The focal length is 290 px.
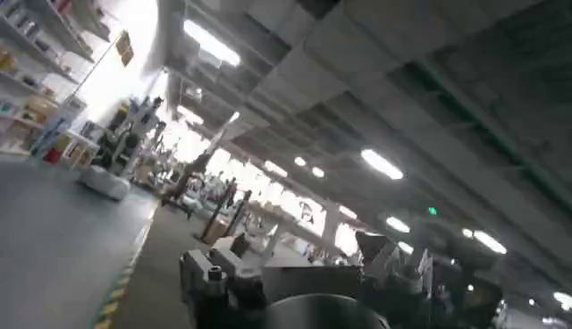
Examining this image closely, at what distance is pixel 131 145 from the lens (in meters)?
4.035

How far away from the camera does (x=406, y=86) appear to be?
147.12 inches

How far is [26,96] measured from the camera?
2.672m

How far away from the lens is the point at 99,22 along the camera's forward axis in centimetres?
274.8
